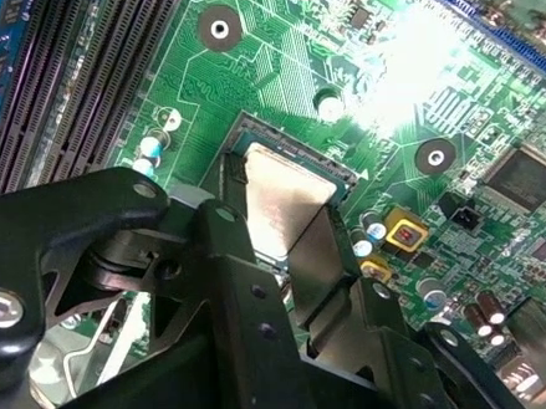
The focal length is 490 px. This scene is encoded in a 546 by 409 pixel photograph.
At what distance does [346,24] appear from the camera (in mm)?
137

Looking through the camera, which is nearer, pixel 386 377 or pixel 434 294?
pixel 386 377

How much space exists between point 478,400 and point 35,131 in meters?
0.135

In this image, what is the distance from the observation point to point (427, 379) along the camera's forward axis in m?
0.095

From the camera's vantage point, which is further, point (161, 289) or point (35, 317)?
point (161, 289)

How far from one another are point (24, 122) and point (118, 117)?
27mm

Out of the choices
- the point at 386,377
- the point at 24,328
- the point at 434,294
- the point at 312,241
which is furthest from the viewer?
the point at 434,294

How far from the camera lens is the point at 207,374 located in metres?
0.074

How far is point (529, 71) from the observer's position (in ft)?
0.476

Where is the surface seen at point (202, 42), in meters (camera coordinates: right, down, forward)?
(-0.020, -0.044, 0.137)

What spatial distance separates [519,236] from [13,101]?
16.5 cm

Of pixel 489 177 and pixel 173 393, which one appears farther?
pixel 489 177

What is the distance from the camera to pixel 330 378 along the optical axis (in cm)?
8.9

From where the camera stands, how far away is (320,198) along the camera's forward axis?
0.500 feet

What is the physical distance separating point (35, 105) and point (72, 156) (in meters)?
0.018

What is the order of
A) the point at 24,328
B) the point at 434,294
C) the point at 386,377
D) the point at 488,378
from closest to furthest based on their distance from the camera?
the point at 24,328
the point at 386,377
the point at 488,378
the point at 434,294

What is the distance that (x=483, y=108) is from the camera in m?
0.150

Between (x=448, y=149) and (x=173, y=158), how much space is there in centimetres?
8.4

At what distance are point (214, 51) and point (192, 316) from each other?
7.9 cm

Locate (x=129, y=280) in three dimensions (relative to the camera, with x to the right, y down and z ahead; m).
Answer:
(-0.032, 0.017, 0.106)

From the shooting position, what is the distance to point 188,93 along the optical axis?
0.144 metres

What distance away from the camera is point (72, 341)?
18.5cm

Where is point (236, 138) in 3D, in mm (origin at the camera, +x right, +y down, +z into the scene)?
(-11, -19, 148)
